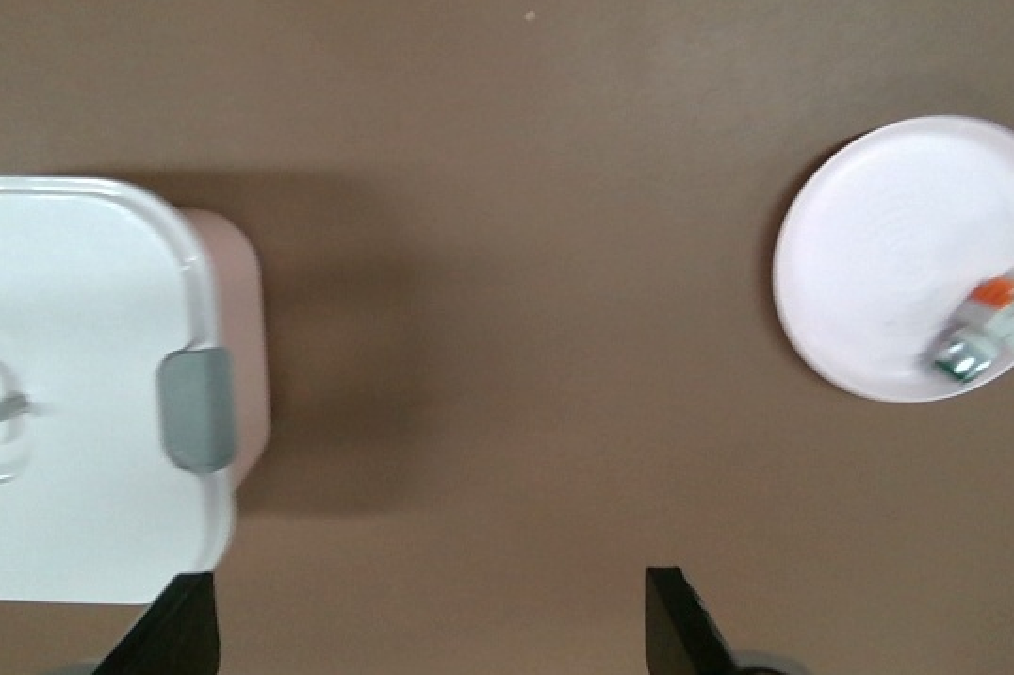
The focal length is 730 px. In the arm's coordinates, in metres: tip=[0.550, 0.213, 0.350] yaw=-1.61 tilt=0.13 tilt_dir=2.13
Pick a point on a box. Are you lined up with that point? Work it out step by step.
Box: pixel (21, 393)
Spot straight below the gripper: (514, 306)
Error right in the picture ≈ -0.254 m
Error up in the picture ≈ -0.021 m
Picture right, in the arm's axes = (cos(yaw), sin(yaw)) = (cos(-1.61), sin(-1.61)) = (-0.039, -0.999)
Picture up, in the arm's axes = (-sin(yaw), cos(yaw)) = (0.999, -0.039)
Move = error right · picture right + error up · picture up = -0.254 · (-0.039, -0.999) + (-0.021) · (0.999, -0.039) = (-0.011, 0.255) m
New position = tip + move = (0.550, 0.213) + (-0.011, 0.255) = (0.539, 0.468) m
Distance to move = √((-0.011)² + 0.255²) = 0.255 m
Lined up (within 0.02 m)? 0.255 ≥ 0.02, so no
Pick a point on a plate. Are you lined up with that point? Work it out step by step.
Plate: pixel (890, 240)
Spot straight below the gripper: (514, 306)
Error right in the picture ≈ 0.249 m
Error up in the picture ≈ 0.046 m
Picture right, in the arm's axes = (cos(yaw), sin(yaw)) = (cos(-1.61), sin(-1.61)) = (-0.039, -0.999)
Picture up, in the arm's axes = (-sin(yaw), cos(yaw)) = (0.999, -0.039)
Move = error right · picture right + error up · picture up = 0.249 · (-0.039, -0.999) + 0.046 · (0.999, -0.039) = (0.036, -0.251) m
New position = tip + move = (0.550, 0.213) + (0.036, -0.251) = (0.586, -0.038) m
Distance to move = √(0.036² + (-0.251)²) = 0.254 m
Lined up (within 0.02 m)? 0.254 ≥ 0.02, so no
